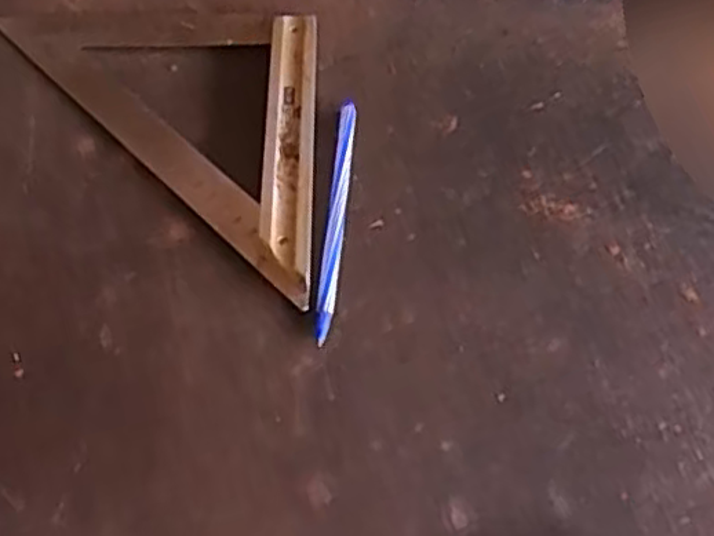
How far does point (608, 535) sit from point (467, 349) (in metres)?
0.089

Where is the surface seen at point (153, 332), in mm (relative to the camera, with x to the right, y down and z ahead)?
(-91, 29, 376)

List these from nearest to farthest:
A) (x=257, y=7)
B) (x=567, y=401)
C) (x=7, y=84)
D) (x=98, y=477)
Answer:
(x=98, y=477) → (x=567, y=401) → (x=7, y=84) → (x=257, y=7)

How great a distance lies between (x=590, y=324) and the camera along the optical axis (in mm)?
400

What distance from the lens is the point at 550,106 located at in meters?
0.467

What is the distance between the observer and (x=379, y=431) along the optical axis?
362mm

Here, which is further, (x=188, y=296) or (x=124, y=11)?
(x=124, y=11)

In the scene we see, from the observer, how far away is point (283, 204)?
15.83 inches

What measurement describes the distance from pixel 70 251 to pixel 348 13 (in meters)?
0.220

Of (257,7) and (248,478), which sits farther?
(257,7)

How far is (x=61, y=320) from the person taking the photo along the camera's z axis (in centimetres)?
37.3

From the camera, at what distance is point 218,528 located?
336 millimetres

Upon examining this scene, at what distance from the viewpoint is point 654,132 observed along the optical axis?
1.515 ft

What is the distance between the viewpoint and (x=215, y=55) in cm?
46.2

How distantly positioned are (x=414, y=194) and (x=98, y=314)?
164mm

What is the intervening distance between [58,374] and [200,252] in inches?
3.41

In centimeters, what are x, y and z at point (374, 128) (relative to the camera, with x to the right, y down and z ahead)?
(0.8, -7.3, 45.1)

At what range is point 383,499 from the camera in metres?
0.348

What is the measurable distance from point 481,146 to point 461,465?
0.556ft

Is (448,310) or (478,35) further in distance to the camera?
(478,35)

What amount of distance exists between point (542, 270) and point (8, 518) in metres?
0.257

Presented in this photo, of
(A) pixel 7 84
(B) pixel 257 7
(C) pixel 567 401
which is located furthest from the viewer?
(B) pixel 257 7

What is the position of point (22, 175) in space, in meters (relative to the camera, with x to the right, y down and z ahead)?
(-0.170, -0.047, 0.412)
